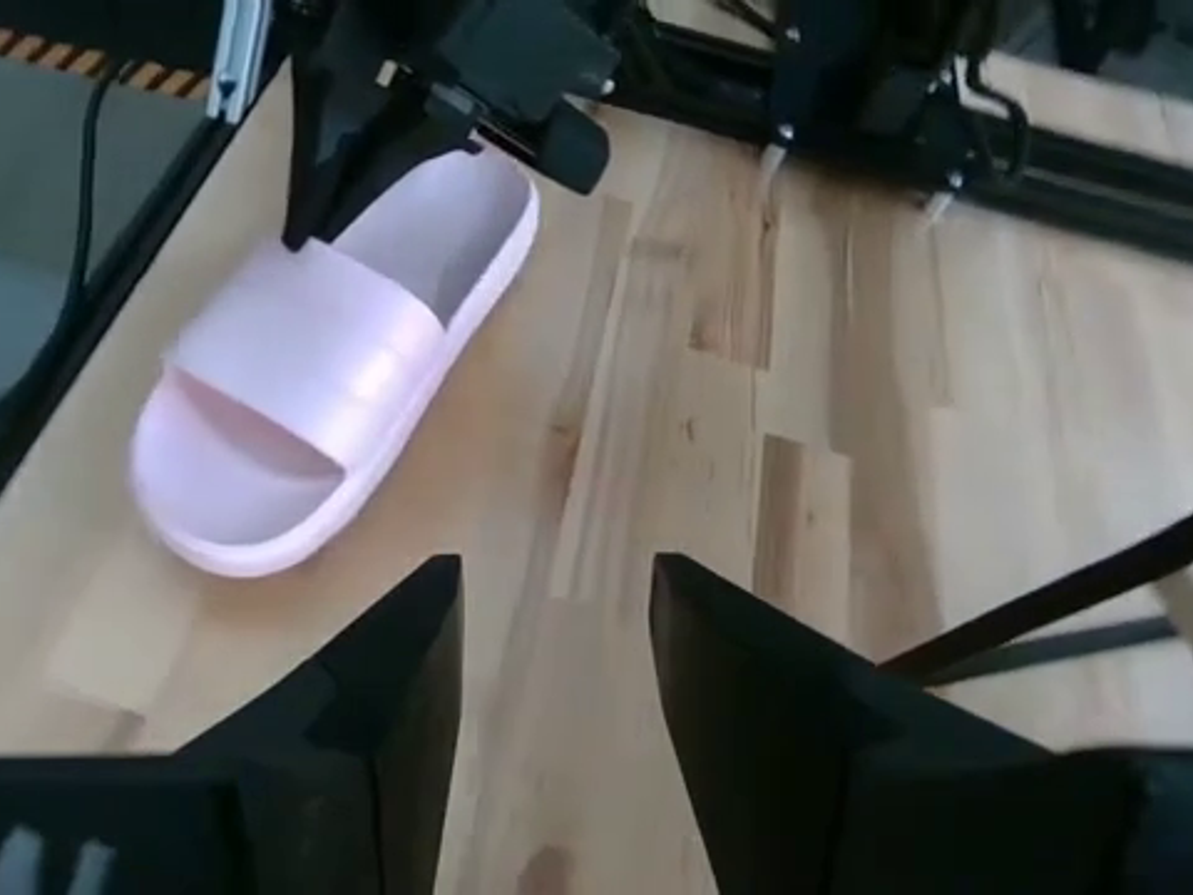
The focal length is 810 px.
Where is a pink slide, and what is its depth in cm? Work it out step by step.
Pixel: (314, 356)
Opposite edges: (229, 280), (423, 410)
Span in the image = sqrt((423 - 229)^2 + (410 - 280)^2) = 234 px
True span: about 8.8 cm
Distance = focal length * true span / span in the image = 810 * 8.8 / 234 = 30.5 cm
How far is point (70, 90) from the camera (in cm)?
167.4
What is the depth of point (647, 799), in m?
0.302
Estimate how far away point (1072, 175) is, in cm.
52.1
